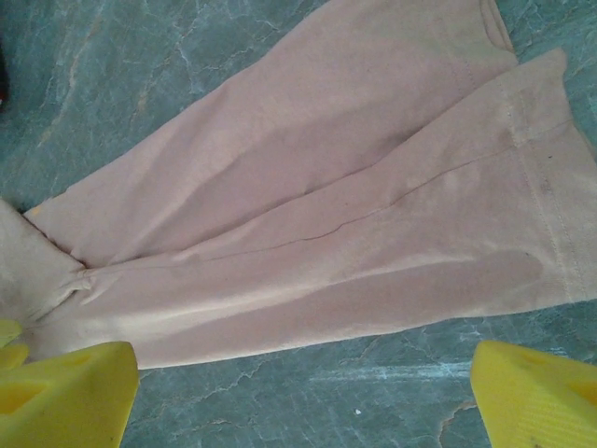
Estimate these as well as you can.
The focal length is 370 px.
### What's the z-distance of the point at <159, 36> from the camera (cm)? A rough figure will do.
31 cm

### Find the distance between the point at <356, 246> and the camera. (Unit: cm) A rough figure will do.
23 cm

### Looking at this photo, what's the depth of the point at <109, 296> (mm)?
356 mm

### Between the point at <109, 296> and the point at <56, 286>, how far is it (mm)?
89 mm

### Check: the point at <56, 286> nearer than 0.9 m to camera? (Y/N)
Y

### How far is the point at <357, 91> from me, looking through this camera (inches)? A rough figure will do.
9 in

